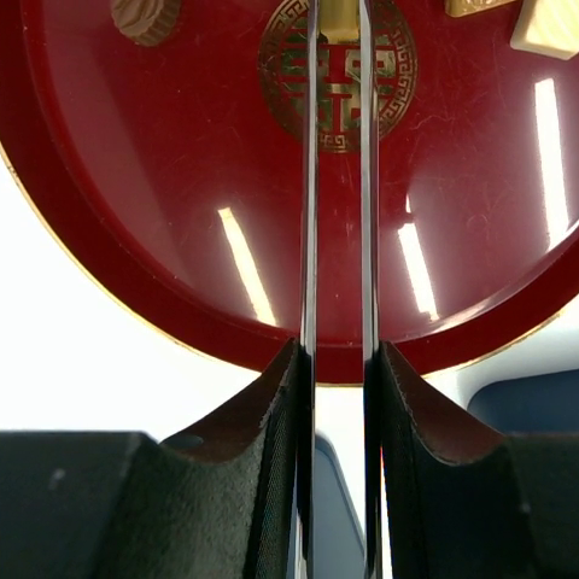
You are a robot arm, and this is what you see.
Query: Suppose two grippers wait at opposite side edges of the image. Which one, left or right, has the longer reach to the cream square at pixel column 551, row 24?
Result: left
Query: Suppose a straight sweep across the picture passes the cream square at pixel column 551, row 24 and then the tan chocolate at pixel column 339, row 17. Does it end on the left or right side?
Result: left
